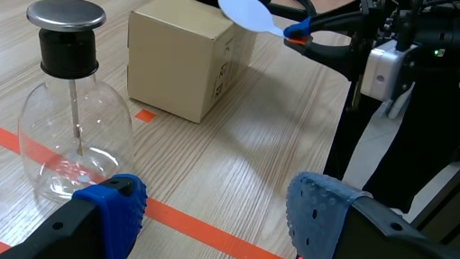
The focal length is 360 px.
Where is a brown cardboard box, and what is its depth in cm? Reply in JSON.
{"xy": [188, 50], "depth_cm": 36.0}
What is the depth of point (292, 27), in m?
0.38
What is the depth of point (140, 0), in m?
0.67
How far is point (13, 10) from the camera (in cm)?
58.0
